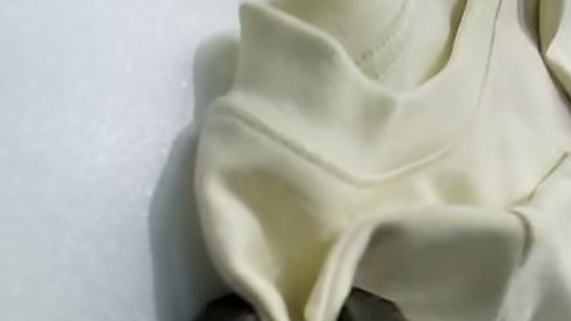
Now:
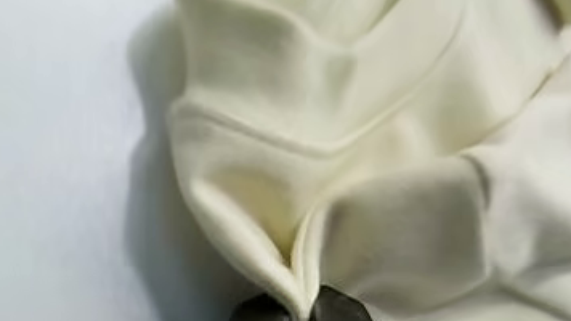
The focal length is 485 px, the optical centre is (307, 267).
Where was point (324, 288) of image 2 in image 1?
moved
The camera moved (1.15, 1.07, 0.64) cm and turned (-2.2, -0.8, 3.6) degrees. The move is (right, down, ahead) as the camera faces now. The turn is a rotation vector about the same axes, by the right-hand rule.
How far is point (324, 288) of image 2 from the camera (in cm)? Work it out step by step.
Same point in image 1: it moved, so can't triangulate
Depth ≈ 9.4 cm
